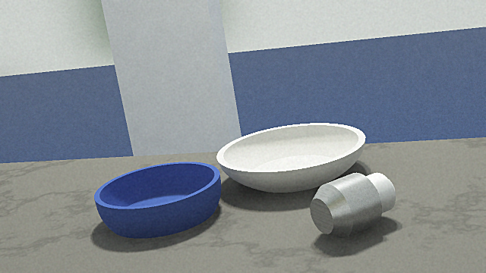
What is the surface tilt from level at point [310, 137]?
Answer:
55 deg.
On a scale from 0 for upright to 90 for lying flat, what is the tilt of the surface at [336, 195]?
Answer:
47 deg.
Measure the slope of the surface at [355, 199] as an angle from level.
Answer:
56 deg.
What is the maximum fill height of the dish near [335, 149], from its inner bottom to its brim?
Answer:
1.5 cm.
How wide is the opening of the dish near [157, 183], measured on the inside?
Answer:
6.0 cm.
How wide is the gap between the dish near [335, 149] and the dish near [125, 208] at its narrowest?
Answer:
0.4 cm.
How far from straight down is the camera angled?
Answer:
74 deg.
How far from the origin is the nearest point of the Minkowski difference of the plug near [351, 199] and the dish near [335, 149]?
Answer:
3.1 cm.
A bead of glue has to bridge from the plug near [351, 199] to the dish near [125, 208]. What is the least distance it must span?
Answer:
5.8 cm.
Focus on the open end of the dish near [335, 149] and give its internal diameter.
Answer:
7.6 cm.
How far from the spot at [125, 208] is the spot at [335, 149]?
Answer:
13.6 cm.
